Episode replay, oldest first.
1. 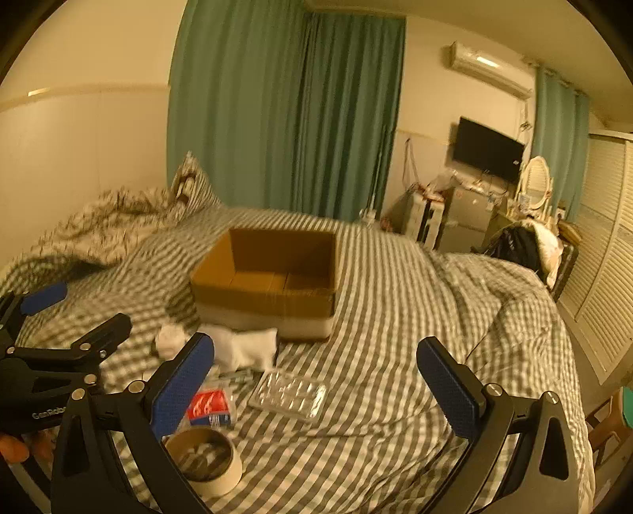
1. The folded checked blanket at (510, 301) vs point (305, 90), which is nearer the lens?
the folded checked blanket at (510, 301)
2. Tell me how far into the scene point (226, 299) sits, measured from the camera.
33.3 cm
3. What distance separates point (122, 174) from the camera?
59.6 cm
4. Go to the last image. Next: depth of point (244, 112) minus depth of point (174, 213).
65.7 cm
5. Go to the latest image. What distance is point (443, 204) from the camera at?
168.9 cm
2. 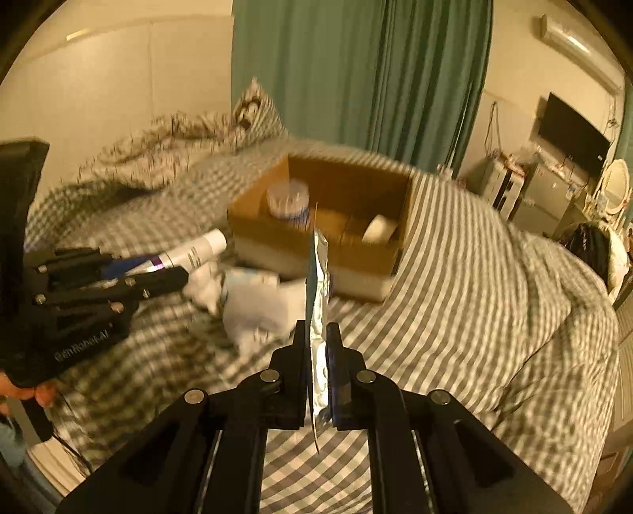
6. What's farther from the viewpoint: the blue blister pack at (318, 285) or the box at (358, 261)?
the box
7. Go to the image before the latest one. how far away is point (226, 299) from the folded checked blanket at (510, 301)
58.7 cm
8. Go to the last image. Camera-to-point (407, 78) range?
158.2 cm
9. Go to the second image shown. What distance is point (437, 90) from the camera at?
150.0 cm
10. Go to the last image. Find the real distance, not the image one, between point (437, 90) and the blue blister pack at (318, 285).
231.5 cm
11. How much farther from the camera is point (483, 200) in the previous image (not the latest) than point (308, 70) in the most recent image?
58.3 cm
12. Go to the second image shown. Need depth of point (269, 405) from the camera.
6.5 cm
